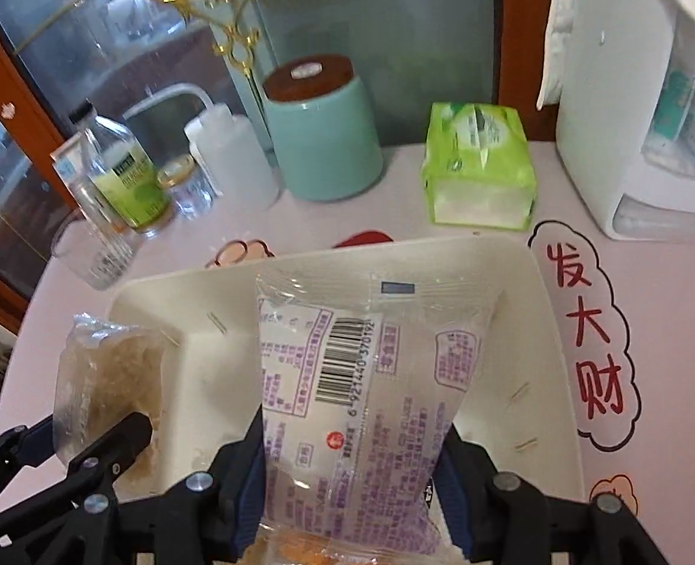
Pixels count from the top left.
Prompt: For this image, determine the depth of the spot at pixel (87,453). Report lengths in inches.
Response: 4.0in

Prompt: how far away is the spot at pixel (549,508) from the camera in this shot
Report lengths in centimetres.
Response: 6.2cm

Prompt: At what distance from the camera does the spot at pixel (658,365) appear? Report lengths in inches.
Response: 8.6in

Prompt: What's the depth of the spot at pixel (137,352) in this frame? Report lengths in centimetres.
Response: 14.8cm

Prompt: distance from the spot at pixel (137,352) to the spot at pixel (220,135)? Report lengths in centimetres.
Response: 25.1cm

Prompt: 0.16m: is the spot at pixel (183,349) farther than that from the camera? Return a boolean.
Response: True

